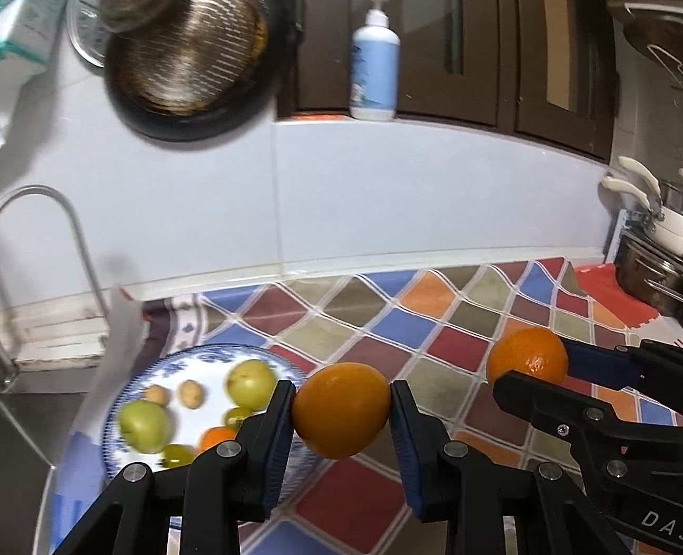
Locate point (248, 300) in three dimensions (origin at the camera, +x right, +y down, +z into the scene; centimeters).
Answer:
(-12.1, 2.9, 40.8)

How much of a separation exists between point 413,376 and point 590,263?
55.5 centimetres

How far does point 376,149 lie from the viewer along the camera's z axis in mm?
390

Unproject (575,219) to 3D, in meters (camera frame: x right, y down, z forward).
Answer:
(0.471, -0.129, 0.522)

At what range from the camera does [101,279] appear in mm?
370

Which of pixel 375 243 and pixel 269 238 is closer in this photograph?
pixel 269 238

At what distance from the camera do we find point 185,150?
1.094 feet

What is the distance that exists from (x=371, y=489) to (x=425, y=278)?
1.001 ft

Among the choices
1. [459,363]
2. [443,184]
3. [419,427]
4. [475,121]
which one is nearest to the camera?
[419,427]

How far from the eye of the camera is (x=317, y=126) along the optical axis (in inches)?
14.15

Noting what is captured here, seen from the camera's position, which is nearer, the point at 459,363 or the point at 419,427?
the point at 419,427

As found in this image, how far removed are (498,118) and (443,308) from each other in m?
0.351

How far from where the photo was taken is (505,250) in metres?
0.510

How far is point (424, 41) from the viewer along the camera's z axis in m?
0.392

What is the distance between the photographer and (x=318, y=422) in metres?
0.094

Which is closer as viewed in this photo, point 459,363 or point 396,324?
point 459,363

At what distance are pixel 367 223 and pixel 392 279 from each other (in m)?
0.085

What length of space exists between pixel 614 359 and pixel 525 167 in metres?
0.433

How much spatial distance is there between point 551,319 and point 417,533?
1.268 ft

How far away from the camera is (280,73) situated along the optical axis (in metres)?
0.308

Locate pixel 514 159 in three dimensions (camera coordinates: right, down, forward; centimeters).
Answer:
(27.2, -19.3, 43.5)

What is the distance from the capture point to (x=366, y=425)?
0.095 m

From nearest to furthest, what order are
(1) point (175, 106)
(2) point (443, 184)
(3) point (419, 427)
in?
(3) point (419, 427) → (1) point (175, 106) → (2) point (443, 184)
